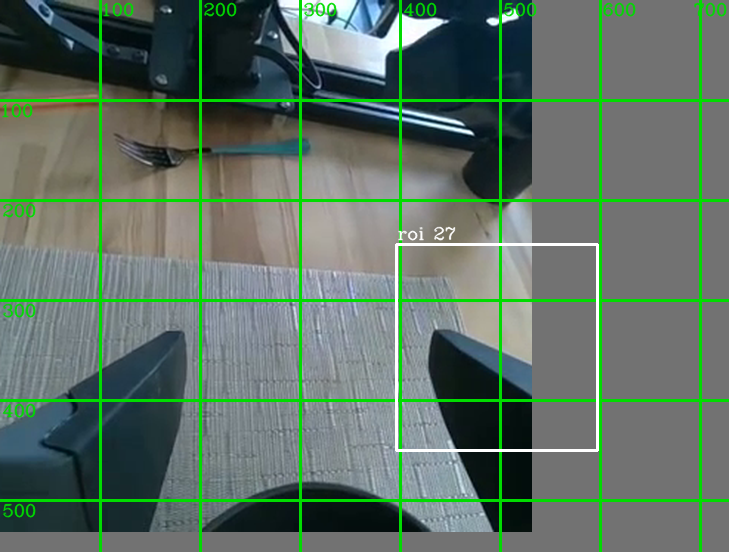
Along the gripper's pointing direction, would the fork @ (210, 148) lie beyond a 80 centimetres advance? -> No
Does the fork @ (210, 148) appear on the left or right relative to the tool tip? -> Left
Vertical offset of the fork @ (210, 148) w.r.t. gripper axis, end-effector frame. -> 0.8 centimetres up
